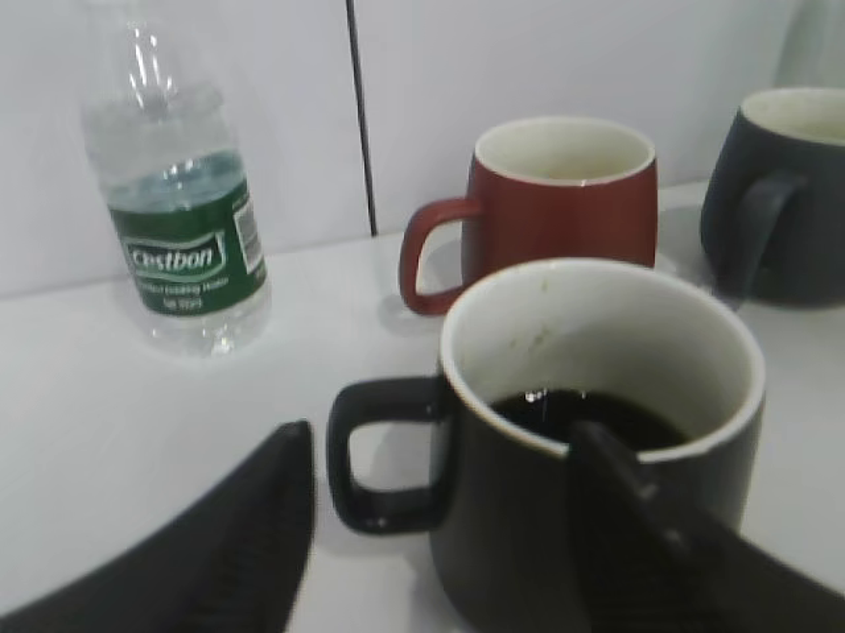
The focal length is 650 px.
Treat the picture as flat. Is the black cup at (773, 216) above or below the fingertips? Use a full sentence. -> In the picture, the black cup at (773, 216) is above the fingertips.
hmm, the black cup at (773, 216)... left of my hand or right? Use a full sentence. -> The side of the gripper that the black cup at (773, 216) is on is the right.
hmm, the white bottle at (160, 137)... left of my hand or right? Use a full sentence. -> The side of the gripper that the white bottle at (160, 137) is on is the left.
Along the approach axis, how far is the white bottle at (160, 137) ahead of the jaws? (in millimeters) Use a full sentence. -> Counting only the direction the gripper points, the white bottle at (160, 137) is ahead of the jaw tips by 161mm.
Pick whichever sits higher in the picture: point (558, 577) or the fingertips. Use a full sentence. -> The fingertips are higher in the picture.
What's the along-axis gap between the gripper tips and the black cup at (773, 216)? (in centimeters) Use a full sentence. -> Along where the gripper points, the separation between its tips and the black cup at (773, 216) is 16.7cm.
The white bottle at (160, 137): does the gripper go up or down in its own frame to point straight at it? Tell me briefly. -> The gripper should go up.
